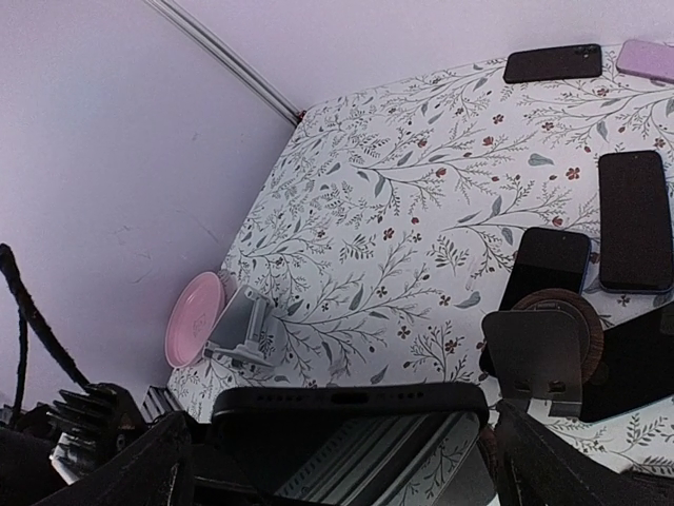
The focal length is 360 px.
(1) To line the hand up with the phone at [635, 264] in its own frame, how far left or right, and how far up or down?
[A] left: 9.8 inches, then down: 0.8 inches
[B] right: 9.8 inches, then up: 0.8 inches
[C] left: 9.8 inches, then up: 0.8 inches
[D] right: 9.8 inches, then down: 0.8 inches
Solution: [D]
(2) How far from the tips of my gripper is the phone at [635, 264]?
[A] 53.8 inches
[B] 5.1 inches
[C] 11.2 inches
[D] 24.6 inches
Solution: [C]
